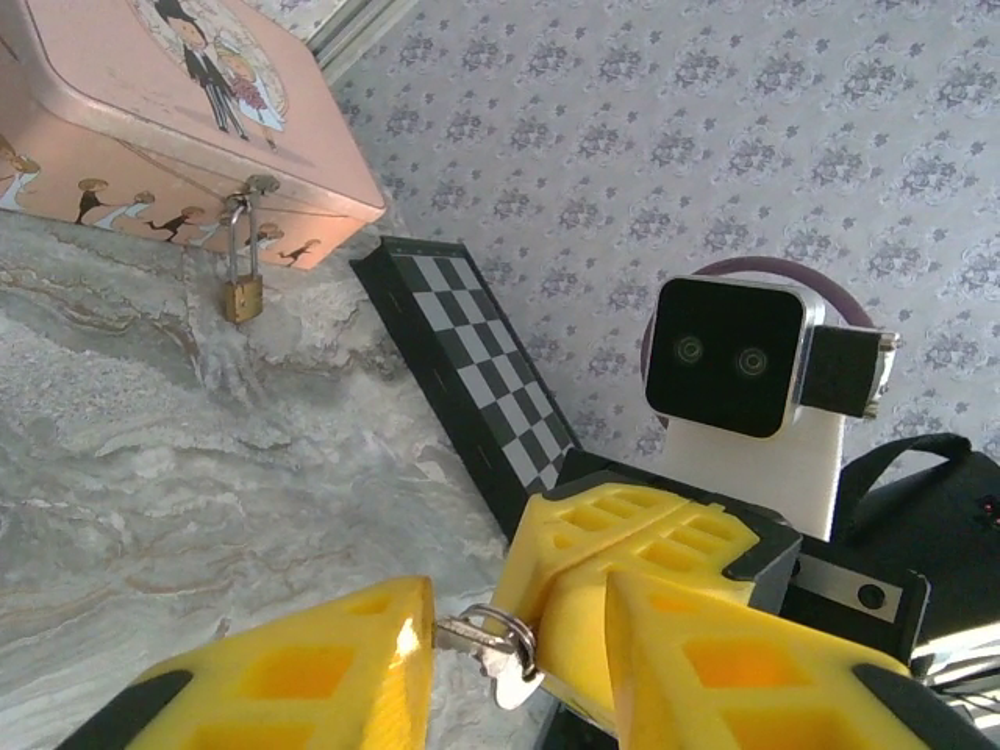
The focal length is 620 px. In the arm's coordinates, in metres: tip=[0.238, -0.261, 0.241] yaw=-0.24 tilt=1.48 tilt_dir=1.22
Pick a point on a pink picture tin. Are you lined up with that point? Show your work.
Pink picture tin: at (144, 108)
Spot straight below the gripper: (468, 629)
Error right in the picture ≈ -0.132 m
Error up in the picture ≈ 0.265 m
Picture right, in the arm's axes = (cos(yaw), sin(yaw)) = (cos(-0.24), sin(-0.24)) = (0.971, -0.238)
Picture up, in the arm's axes = (-sin(yaw), cos(yaw)) = (0.238, 0.971)
Move = error right × picture right + error up × picture up = -0.132 × (0.971, -0.238) + 0.265 × (0.238, 0.971) = (-0.065, 0.289) m
Target = tip + move = (0.238, -0.261) + (-0.065, 0.289) = (0.173, 0.028) m
Length of the move = √((-0.065)² + 0.289²) = 0.296 m
Lined up (within 0.02 m)? 0.296 ≥ 0.02, so no
